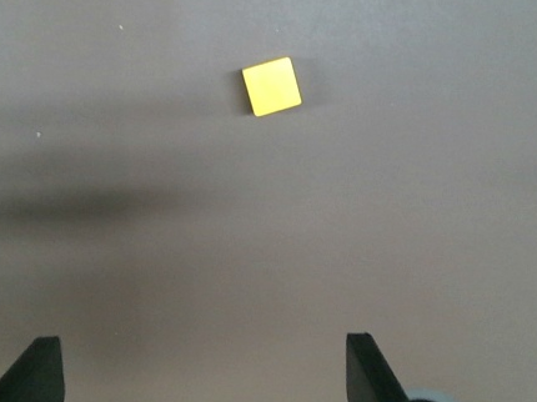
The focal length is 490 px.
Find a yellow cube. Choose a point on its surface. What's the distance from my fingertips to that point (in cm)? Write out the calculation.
Where the fingertips would meet: at (204, 342), depth: about 16.4 cm
Yellow cube: at (271, 83), depth: about 49.8 cm
Ahead = object depth - fingertip depth = 49.8 - 16.4 = 33.4 cm
Right of the fingertips: about 4.7 cm
Down from the fingertips: about -14.6 cm
Distance = sqrt(ahead^2 + right^2 + down^2) = sqrt(33.4^2 + 4.7^2 + (-14.6)^2) = 36.8 cm
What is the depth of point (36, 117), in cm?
54.5
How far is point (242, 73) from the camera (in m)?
0.50
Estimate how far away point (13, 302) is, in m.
0.60
